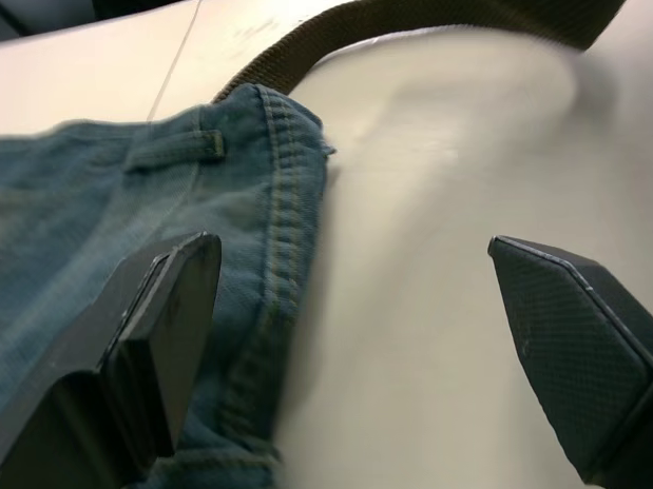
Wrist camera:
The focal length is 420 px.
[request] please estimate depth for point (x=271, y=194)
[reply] 15.8 cm
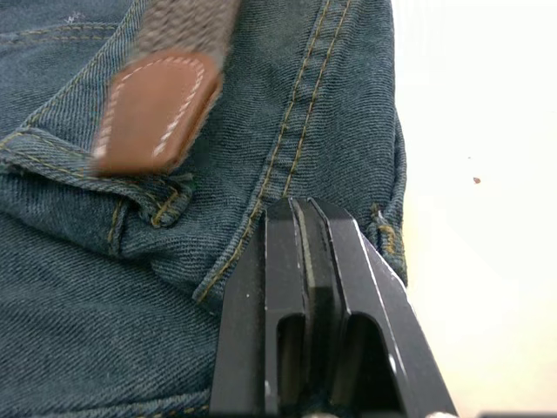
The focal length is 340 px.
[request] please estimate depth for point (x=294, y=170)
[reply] 10.4 cm
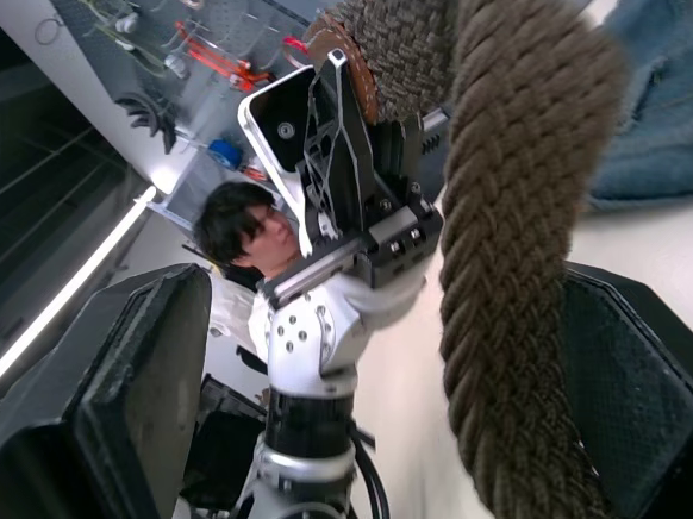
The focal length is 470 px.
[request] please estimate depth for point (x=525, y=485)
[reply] 6.9 cm
